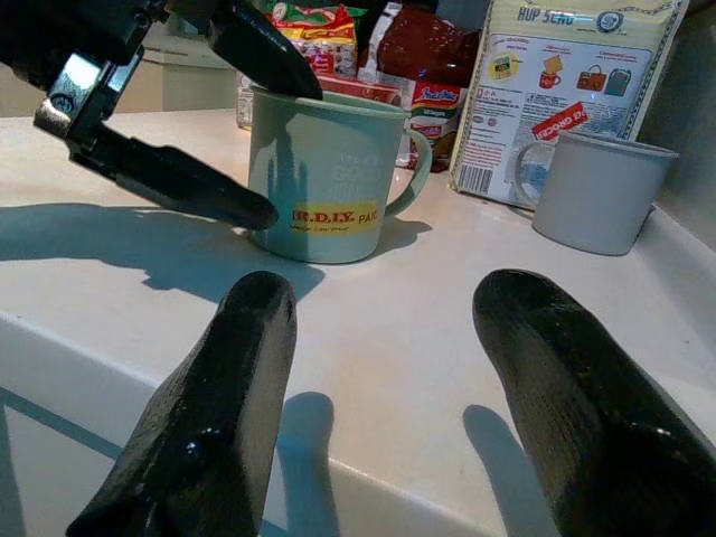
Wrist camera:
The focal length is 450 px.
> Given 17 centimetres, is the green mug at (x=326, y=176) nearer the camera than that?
No
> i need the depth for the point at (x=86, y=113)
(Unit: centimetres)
Roughly 14.4 centimetres from the viewpoint.
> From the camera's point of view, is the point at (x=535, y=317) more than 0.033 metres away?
Yes
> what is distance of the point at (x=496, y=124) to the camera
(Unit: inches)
Estimated at 16.3 inches.
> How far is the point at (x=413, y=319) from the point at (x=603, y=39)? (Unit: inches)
12.4 inches
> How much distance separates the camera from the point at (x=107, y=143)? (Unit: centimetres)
15.4 centimetres or so.
